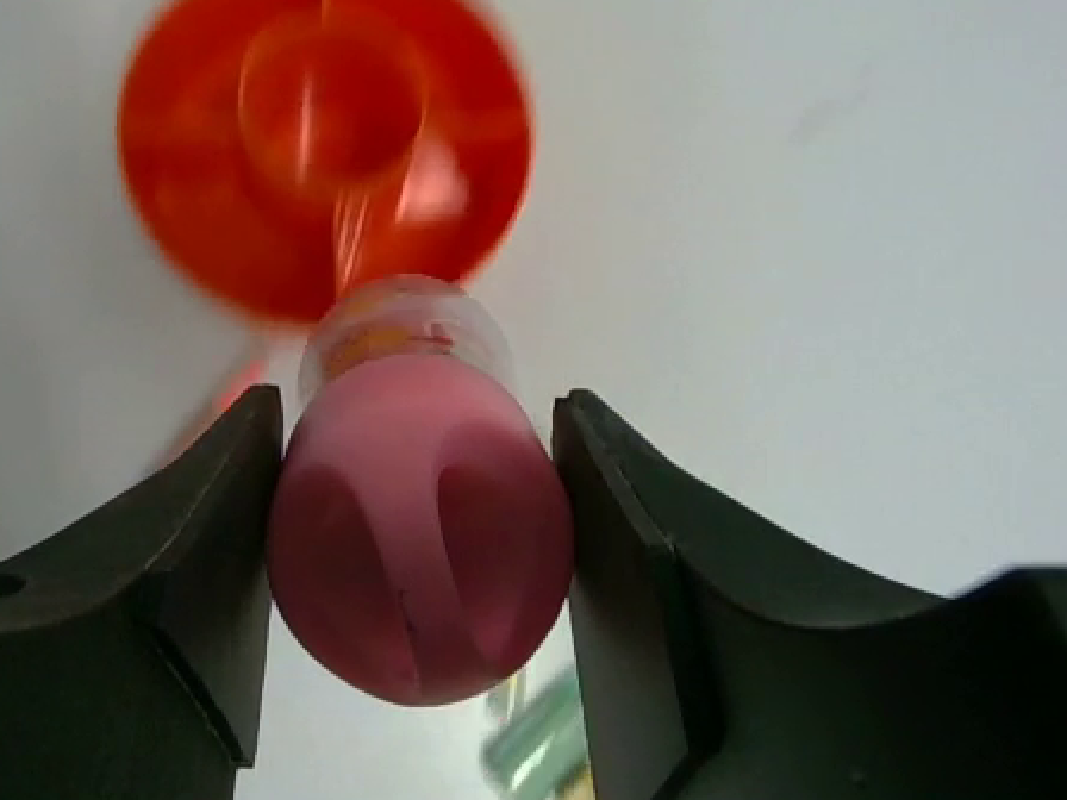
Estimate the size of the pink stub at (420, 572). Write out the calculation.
True size ≈ 4.5 cm
Endpoints: (420, 355), (420, 703)
Size in pixels = 703 − 355 = 348 px
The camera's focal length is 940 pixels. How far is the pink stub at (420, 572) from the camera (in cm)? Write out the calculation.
Depth = focal length × true size ÷ size in pixels = 940 × 4.5 ÷ 348 = 12.2 cm
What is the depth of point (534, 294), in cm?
42.8
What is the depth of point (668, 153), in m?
0.452
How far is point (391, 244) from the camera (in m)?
0.347
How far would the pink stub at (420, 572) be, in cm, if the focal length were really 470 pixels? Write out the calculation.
Depth = focal length × true size ÷ size in pixels = 470 × 4.5 ÷ 348 = 6.1 cm
